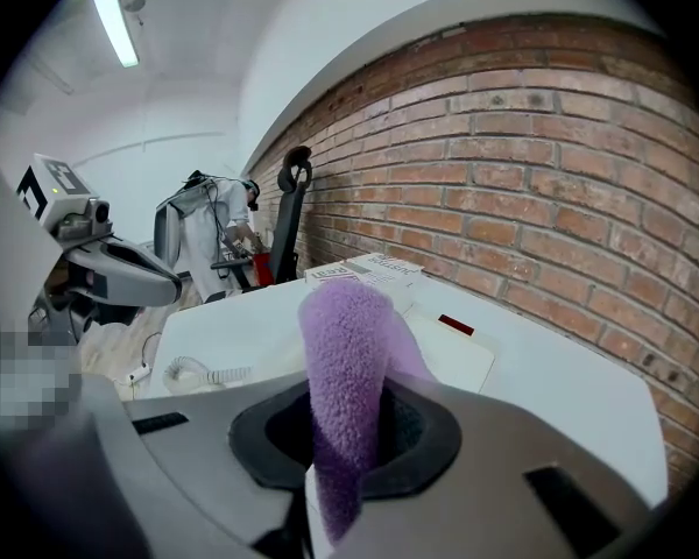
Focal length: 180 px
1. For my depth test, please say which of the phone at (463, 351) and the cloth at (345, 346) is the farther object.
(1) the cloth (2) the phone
2
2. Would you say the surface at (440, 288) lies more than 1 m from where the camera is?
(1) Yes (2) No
2
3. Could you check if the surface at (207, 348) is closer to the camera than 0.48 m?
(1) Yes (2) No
1
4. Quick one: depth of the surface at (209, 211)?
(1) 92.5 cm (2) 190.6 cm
1
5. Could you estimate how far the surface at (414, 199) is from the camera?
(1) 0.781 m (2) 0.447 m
2
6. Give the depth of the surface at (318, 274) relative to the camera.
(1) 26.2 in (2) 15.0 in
2
